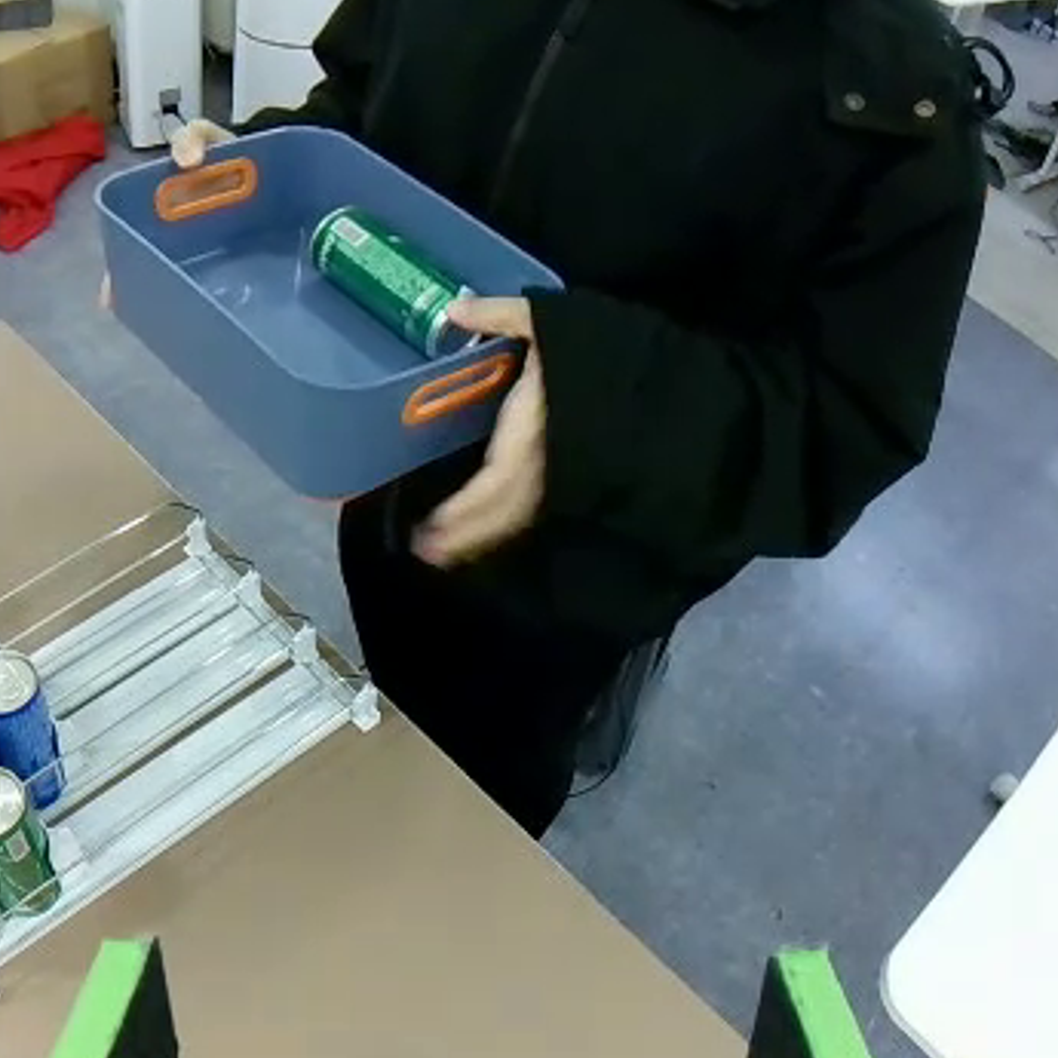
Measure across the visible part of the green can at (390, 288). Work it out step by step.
Real span: about 5.3 cm
Edge pixels: (371, 314), (420, 251)
Span in pixels = sqrt((420 - 371)^2 + (314 - 251)^2) = 80 px
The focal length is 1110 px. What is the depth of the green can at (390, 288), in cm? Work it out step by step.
Depth = focal length * real span / span in pixels = 1110 * 5.3 / 80 = 73.5 cm
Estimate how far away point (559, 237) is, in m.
0.676
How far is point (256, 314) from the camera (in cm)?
73.7
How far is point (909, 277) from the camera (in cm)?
61.4
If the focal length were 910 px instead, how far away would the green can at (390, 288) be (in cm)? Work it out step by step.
Depth = focal length * real span / span in pixels = 910 * 5.3 / 80 = 60.3 cm
